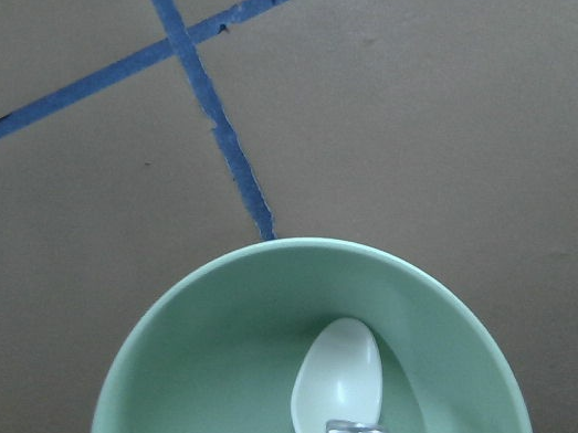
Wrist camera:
From the camera's point of view, which is nearer: the spot at pixel (537, 378) or the spot at pixel (115, 162)?

spot at pixel (537, 378)

Relative to the camera, is the spot at pixel (471, 359) nearer than the spot at pixel (561, 155)?

Yes.

Can you tell how far the spot at pixel (524, 312) is from the camera (mm)? Digits only.

206

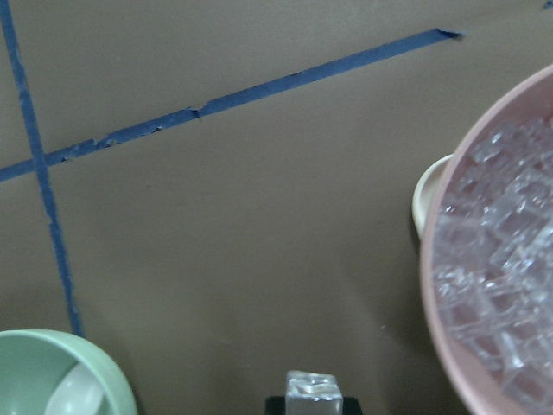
Can you tell how far the spot at pixel (394, 57) is from the camera (mm)? Digits only.

278

